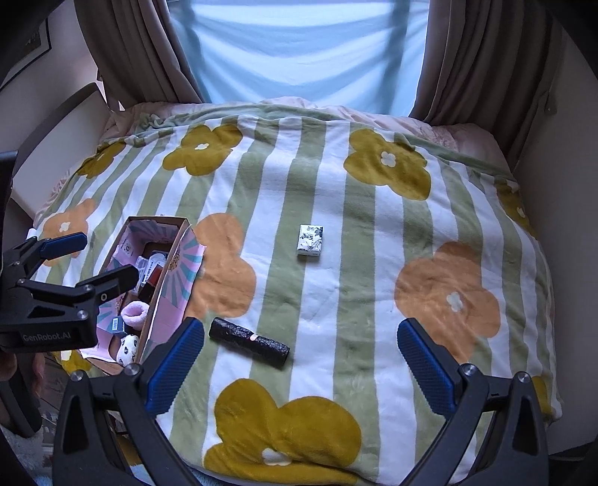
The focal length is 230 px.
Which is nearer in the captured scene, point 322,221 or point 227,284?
point 227,284

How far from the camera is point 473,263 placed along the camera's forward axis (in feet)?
1.384

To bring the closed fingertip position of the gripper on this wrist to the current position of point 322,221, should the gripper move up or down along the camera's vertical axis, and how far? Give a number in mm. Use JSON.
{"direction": "up", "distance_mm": 113}

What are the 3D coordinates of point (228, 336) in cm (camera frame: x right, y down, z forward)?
(-12.3, 14.2, 37.2)

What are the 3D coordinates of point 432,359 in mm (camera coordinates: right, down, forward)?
(53, 42, 74)

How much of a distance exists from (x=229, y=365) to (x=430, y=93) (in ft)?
3.385

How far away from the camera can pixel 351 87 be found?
81.5 cm

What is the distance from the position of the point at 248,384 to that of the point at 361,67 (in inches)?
45.79

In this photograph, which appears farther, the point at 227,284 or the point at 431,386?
the point at 227,284

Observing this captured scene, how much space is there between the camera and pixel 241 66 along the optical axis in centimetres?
77.5

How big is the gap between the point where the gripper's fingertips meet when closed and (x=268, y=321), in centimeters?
29.5

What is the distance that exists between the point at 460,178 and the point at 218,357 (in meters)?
0.738

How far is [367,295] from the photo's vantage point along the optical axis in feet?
1.406

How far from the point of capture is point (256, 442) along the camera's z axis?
26.1cm

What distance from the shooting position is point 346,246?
0.475 metres

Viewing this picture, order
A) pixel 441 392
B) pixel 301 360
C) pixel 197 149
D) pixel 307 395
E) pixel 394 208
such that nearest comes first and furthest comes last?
1. pixel 441 392
2. pixel 307 395
3. pixel 301 360
4. pixel 394 208
5. pixel 197 149

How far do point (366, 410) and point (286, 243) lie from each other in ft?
1.180

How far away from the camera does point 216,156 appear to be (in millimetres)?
579

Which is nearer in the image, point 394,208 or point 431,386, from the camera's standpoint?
point 431,386

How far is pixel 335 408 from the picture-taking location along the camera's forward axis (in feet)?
0.980

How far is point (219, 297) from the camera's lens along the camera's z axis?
0.427 meters

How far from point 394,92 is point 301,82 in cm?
43.3

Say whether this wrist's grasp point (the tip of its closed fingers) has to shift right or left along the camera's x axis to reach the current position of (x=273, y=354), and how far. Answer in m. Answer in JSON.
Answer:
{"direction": "left", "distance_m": 0.044}

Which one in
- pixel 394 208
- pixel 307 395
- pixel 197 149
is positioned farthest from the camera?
pixel 197 149

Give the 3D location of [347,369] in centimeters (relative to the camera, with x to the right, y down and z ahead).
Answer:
(8.4, 19.8, 35.8)

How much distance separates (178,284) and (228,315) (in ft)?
0.368

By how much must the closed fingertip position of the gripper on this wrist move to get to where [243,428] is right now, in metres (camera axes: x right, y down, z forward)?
(-0.090, 0.239, 0.152)
